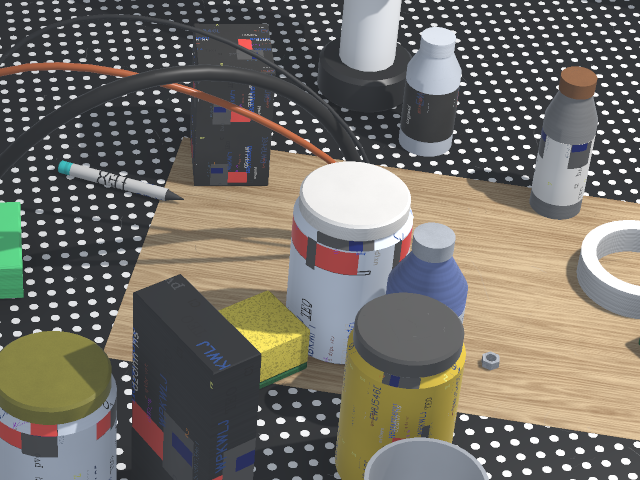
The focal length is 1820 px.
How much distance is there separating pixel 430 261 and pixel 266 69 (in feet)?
0.958

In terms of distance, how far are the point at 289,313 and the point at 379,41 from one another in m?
0.362

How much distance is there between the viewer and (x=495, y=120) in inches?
65.92

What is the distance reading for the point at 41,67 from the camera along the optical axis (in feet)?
4.330

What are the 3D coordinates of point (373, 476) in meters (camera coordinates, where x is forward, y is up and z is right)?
(1.208, -0.157, 0.036)

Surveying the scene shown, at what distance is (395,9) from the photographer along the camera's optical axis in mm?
1631

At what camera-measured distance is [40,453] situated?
116.8cm

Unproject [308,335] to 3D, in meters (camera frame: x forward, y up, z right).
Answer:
(1.366, -0.072, -0.009)

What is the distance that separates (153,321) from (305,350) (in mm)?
232

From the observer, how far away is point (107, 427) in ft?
3.895

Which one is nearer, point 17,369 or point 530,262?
point 17,369

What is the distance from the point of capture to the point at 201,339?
114.3 centimetres

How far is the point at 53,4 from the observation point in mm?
1779

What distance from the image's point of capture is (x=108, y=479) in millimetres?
1218

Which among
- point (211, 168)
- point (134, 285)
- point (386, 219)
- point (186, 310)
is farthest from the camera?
point (211, 168)

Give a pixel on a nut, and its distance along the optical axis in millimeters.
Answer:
[490, 360], 1410 millimeters

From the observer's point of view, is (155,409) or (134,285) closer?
(155,409)

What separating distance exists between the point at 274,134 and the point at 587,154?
0.286 m
